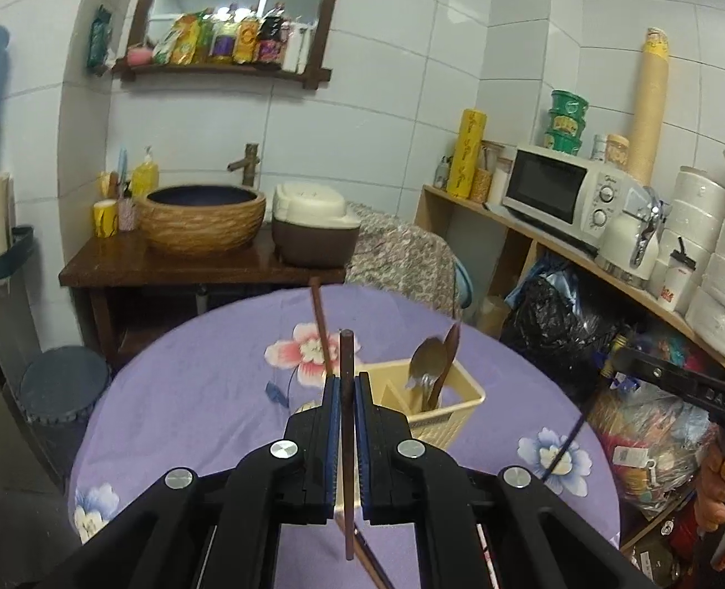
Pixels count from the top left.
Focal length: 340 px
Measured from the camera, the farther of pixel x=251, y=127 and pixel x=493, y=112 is pixel x=493, y=112.
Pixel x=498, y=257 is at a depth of 1274 mm.
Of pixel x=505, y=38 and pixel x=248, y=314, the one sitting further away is pixel x=505, y=38.
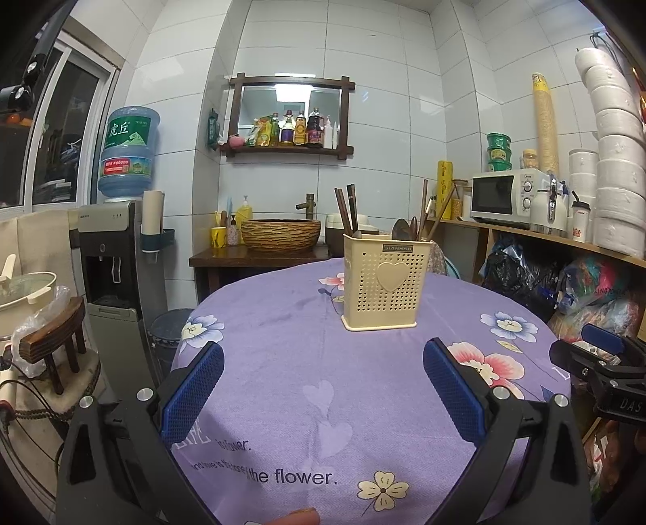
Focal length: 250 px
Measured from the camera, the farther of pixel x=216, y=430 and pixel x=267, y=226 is pixel x=267, y=226.
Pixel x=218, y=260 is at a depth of 964 mm.
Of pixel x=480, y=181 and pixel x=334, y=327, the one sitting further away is pixel x=480, y=181.
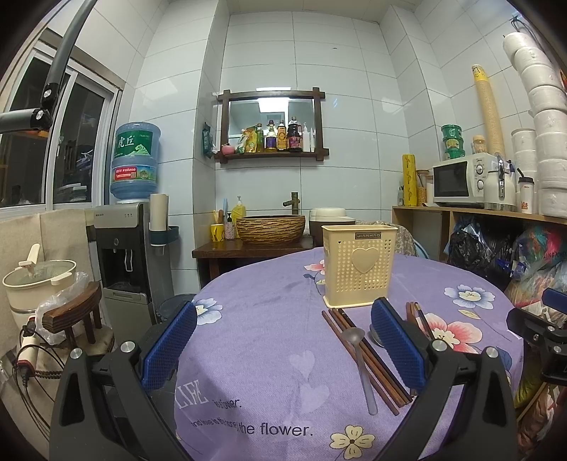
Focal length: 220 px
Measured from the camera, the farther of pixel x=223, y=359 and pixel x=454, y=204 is pixel x=454, y=204.
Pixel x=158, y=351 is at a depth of 66 mm.
